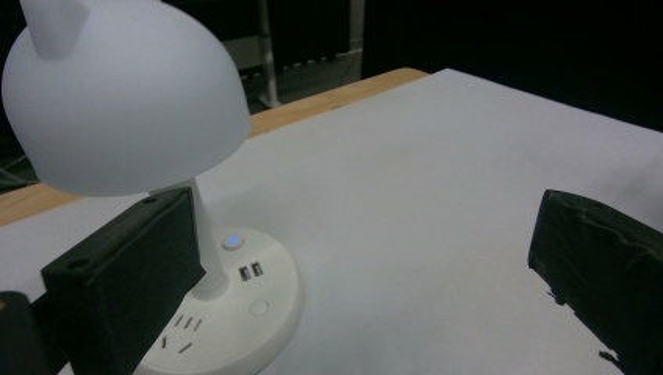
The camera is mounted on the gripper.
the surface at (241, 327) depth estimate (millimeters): 202
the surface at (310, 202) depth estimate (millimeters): 338
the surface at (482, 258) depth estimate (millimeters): 282
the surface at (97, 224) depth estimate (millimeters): 314
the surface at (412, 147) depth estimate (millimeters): 420
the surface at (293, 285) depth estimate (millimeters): 226
